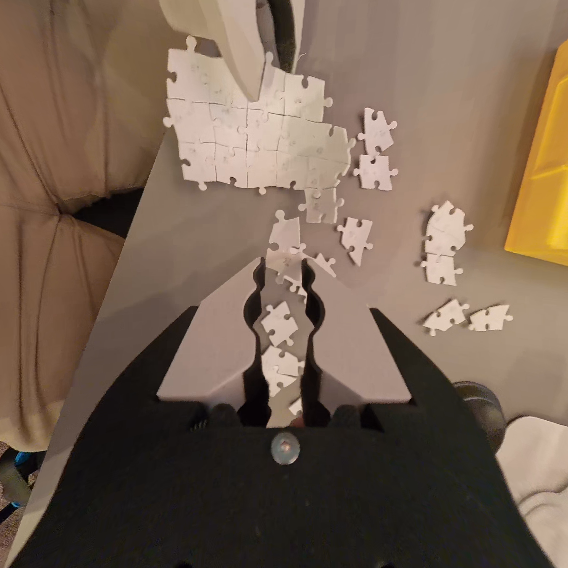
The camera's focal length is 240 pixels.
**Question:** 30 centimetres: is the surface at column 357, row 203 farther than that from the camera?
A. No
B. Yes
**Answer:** A

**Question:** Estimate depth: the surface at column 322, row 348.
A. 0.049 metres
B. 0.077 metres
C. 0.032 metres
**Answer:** B

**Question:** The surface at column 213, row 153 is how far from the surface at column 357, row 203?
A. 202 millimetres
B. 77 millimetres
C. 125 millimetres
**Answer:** C

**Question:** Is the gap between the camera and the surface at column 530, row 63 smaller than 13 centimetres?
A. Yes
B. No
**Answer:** B

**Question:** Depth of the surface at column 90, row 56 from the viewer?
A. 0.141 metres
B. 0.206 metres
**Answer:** B

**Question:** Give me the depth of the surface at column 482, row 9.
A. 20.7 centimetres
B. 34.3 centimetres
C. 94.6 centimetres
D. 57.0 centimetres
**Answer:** A

